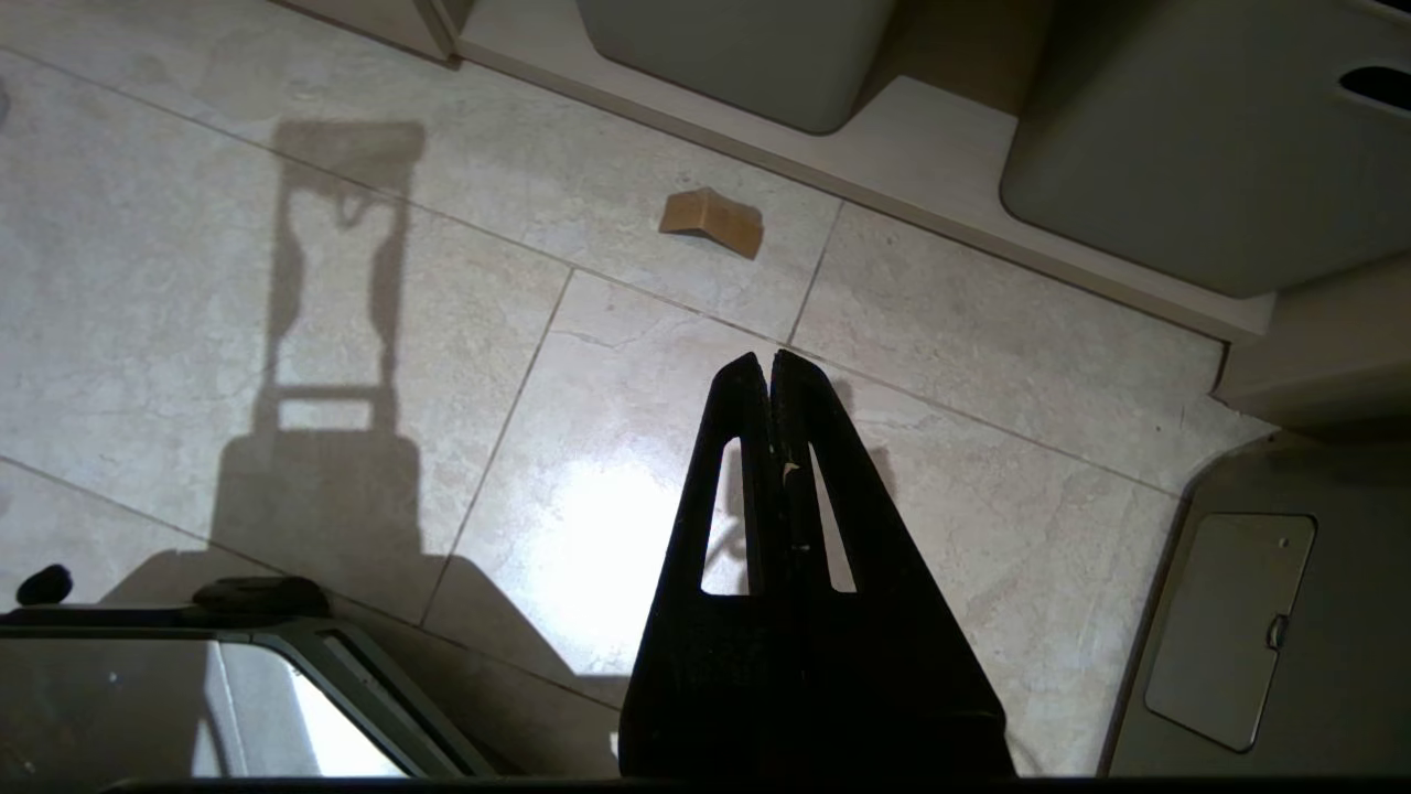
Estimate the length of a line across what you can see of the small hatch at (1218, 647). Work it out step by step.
Physical size ≈ 16.0 cm
Edge pixels: (1194, 731), (1257, 514)
Size in the image = √((1257 - 1194)² + (731 - 514)²) = 226 px
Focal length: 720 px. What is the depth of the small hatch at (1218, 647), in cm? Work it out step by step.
Distance from the camera = focal length · physical size / size in the image = 720 · 16.0 / 226 = 51.0 cm
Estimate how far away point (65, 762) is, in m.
0.342
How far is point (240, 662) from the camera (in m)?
0.345
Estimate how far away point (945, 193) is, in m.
0.591
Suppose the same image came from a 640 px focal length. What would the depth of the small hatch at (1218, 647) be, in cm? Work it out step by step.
Distance from the camera = focal length · physical size / size in the image = 640 · 16.0 / 226 = 45.3 cm
